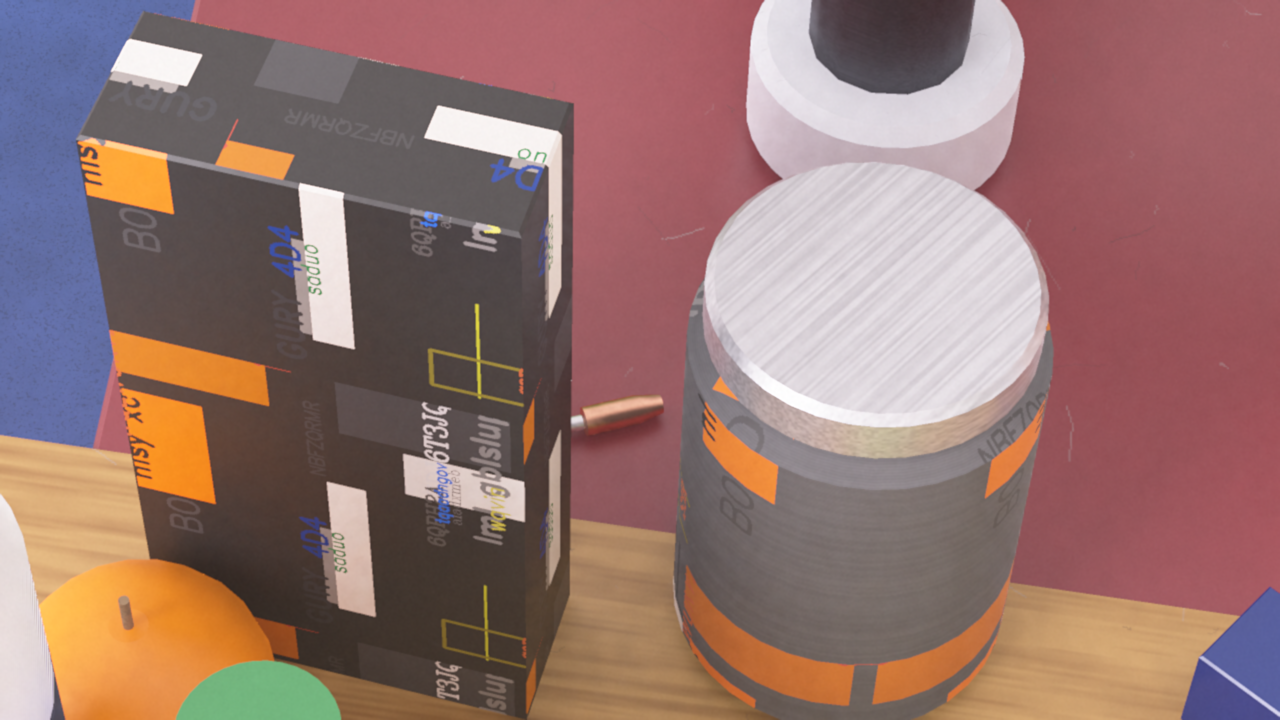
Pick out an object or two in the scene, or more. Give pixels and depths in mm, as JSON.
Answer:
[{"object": "jar", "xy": [857, 441], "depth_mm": 660}, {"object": "plug", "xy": [617, 413], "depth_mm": 801}]

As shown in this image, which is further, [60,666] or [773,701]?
[773,701]

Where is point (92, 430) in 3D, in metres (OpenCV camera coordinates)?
(-0.304, 0.039, 1.725)

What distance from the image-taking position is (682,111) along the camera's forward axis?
878mm

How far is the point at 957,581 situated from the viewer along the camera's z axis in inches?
27.80

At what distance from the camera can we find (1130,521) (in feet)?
2.600

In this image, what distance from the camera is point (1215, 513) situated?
0.795m

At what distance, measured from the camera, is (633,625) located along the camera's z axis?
0.769 metres

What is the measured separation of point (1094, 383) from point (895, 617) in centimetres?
13.9

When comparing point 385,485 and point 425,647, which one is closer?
point 385,485

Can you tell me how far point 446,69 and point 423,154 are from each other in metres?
0.266

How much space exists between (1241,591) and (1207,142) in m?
0.153

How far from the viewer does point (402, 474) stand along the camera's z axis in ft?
2.245

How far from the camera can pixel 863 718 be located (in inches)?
29.15

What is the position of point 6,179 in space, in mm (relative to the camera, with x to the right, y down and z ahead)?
(-375, -107, 1838)

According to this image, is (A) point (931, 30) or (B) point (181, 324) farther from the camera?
(A) point (931, 30)

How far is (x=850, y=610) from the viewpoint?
70.4cm
